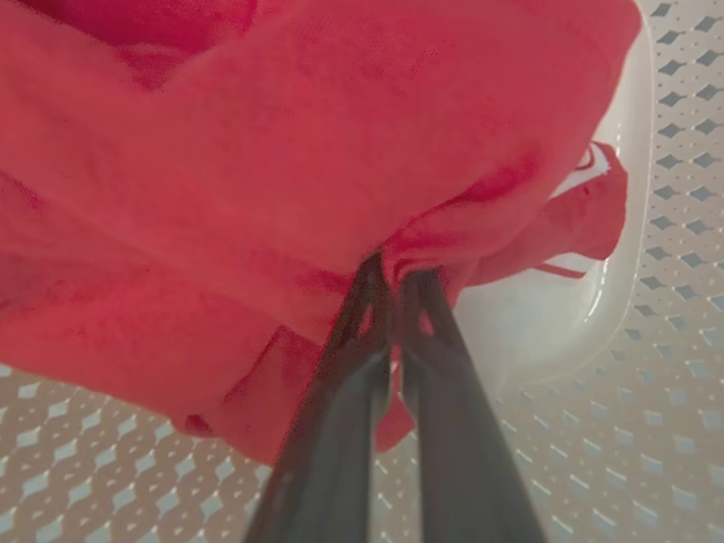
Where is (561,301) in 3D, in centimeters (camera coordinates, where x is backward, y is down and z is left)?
(-22.6, 1.4, -9.1)

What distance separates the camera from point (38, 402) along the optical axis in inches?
7.04

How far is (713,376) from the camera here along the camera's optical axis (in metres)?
0.169

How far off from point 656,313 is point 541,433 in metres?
0.070

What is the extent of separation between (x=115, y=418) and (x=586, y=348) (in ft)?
0.640

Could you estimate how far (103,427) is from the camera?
186 millimetres

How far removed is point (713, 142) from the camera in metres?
0.175

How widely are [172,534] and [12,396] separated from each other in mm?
70

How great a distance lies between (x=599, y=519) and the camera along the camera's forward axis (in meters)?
0.155

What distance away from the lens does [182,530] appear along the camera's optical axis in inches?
6.45

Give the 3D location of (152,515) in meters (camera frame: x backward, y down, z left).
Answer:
(-0.166, 0.076, 0.065)

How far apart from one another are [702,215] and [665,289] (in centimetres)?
3.4

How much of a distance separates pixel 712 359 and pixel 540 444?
0.231 ft

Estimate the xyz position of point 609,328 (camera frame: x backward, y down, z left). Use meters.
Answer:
(-0.223, 0.026, -0.113)

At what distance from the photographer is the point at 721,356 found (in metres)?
0.168

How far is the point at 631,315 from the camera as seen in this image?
0.215 metres

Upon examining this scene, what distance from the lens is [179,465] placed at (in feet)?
0.601
